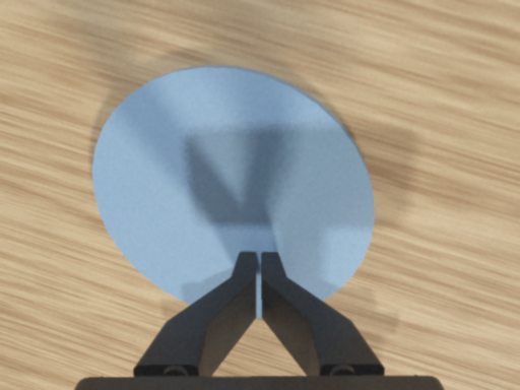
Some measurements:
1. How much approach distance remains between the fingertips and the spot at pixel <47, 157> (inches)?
around 0.6 inches
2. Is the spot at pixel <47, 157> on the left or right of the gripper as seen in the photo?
left
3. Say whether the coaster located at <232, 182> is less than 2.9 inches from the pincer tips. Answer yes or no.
yes
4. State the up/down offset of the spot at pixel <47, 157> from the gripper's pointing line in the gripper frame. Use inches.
up by 1.5 inches
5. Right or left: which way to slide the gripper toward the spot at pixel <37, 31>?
left
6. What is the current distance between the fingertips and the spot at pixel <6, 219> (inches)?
around 4.3 inches
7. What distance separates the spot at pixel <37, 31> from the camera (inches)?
around 4.8 inches
